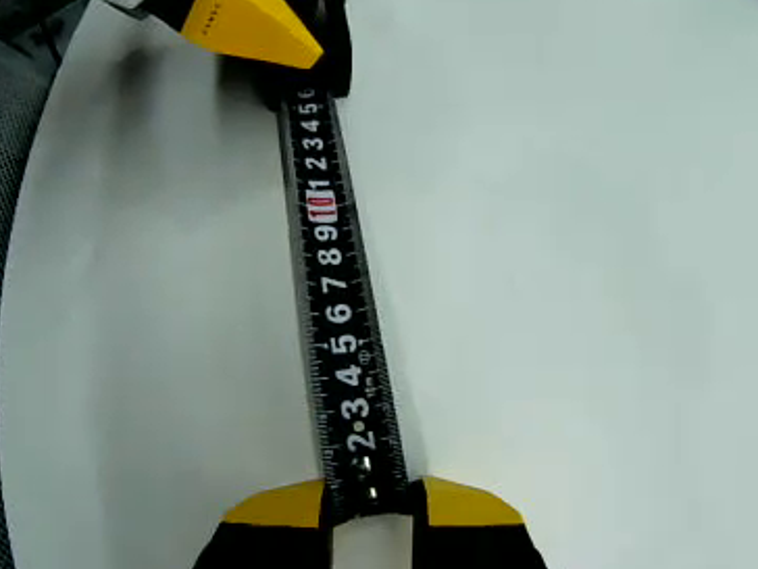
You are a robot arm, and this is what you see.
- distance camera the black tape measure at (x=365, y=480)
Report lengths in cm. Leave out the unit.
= 10.5
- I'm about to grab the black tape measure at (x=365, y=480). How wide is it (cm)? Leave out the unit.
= 2.1
